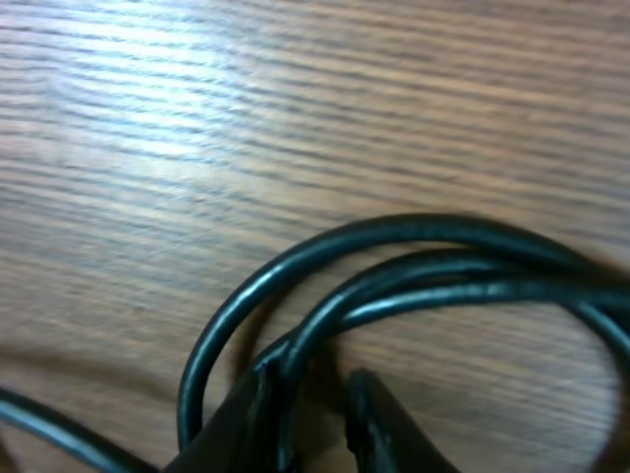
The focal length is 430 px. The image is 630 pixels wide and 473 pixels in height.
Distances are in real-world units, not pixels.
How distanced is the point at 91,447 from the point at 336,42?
104mm

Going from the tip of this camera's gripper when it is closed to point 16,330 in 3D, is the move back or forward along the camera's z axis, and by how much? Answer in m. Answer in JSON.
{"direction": "forward", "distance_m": 0.018}

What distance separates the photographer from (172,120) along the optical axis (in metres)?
0.094

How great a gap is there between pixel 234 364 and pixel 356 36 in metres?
0.078

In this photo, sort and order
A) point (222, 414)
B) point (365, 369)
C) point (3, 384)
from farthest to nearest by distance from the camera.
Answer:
point (3, 384), point (365, 369), point (222, 414)

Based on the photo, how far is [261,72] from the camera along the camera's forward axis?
8.9 centimetres

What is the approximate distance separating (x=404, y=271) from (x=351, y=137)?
1.17 inches

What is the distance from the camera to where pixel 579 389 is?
3.52 inches

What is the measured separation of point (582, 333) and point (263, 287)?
0.220 ft

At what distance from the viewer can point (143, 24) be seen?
0.300ft

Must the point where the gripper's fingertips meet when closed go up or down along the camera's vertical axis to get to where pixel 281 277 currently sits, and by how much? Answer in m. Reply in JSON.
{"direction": "up", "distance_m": 0.026}

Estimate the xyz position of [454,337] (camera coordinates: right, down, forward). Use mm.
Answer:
(30, 22, 92)

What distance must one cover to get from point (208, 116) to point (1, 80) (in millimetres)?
53

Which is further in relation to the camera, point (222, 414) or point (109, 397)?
point (109, 397)

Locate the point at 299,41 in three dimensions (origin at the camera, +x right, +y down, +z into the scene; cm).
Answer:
(-0.3, -4.0, 8.6)

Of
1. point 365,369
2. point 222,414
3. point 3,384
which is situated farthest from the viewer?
point 3,384

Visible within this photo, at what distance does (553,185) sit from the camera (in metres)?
0.083

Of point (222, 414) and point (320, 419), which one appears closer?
point (222, 414)

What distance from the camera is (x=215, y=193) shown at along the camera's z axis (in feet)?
0.313

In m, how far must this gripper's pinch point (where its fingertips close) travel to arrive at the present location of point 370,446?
0.022

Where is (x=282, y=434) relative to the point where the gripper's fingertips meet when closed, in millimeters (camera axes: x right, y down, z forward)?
(-7, 10, 1)

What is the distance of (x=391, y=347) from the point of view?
0.311 ft

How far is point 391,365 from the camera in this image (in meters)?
0.096

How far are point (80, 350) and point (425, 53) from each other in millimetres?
109

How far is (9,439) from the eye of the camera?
12.0cm

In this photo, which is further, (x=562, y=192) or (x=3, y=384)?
(x=3, y=384)

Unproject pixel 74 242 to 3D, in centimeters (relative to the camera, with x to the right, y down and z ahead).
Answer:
(-5.9, 0.1, 10.4)
